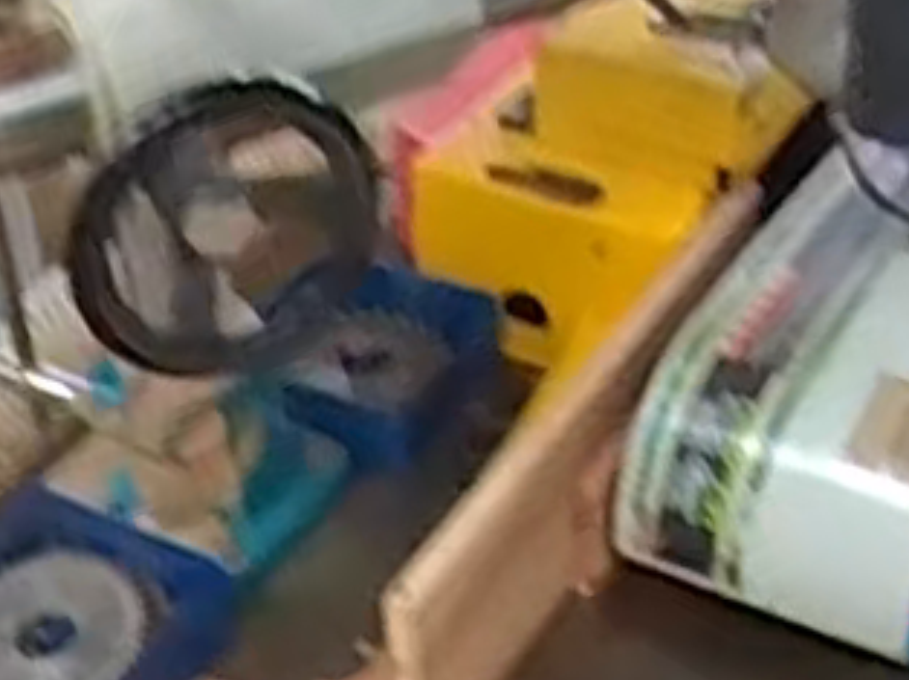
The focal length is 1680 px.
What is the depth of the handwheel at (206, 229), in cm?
82.3
